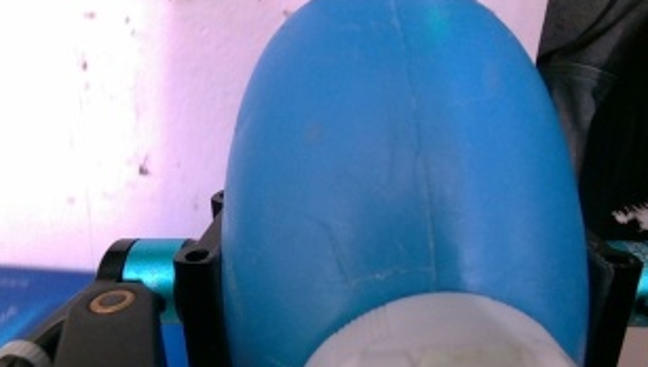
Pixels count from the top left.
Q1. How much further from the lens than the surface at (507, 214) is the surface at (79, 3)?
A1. 228 mm

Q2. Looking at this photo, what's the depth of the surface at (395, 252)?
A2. 69 mm

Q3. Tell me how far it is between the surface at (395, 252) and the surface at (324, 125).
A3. 24 mm

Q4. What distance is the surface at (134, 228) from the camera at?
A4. 337 mm

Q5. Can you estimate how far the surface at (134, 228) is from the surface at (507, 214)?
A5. 315 mm

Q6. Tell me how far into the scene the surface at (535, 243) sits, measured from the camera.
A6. 71 mm

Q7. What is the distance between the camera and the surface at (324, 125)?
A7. 76 mm

